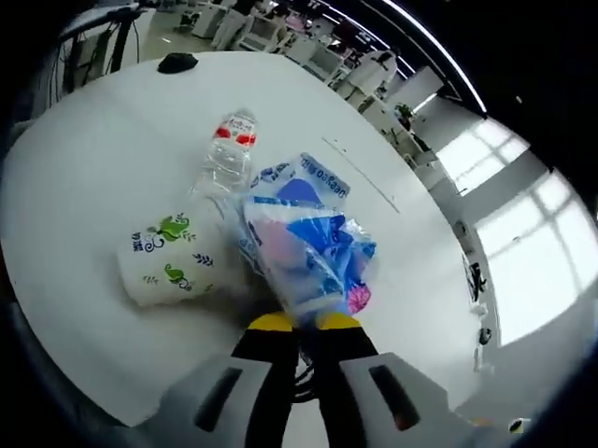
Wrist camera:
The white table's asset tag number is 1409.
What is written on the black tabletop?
The tabletop is white, not black.
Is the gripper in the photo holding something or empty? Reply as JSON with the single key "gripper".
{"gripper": "holding something"}
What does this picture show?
A gripper with yellow tips holds a blue and clear plastic package over a white table, near a clear bottle and a white roll with green and purple prints, in a bright room with people in the background.
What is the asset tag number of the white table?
1409
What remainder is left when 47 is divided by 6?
Dividing 47 by 6 leaves a remainder of 5.
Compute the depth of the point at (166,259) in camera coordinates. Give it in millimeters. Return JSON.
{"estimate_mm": 97}
